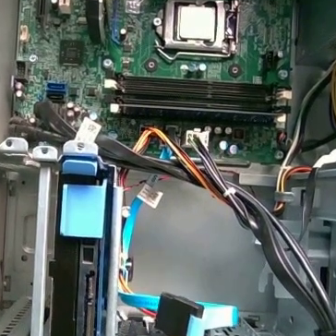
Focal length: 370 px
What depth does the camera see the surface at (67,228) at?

0.177 metres

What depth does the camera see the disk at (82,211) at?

0.179 metres

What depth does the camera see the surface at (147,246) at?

0.340 metres

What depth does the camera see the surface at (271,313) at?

0.347 metres

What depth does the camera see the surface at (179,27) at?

0.334 metres

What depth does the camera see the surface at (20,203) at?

0.322 metres

